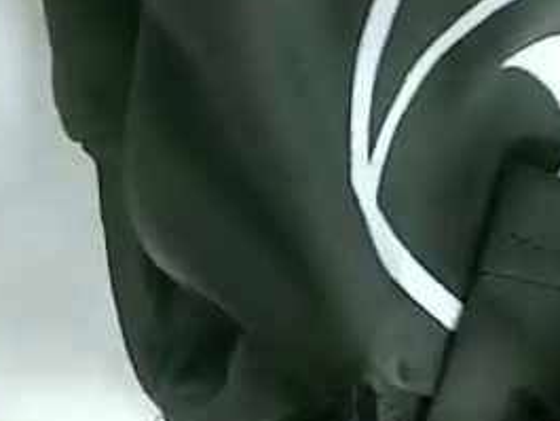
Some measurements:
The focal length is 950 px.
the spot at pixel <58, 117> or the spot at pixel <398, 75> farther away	The spot at pixel <58, 117>.
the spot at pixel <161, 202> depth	14.1 centimetres.
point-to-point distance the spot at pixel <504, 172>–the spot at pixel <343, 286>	3.1 centimetres.
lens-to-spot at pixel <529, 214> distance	13.8 centimetres.
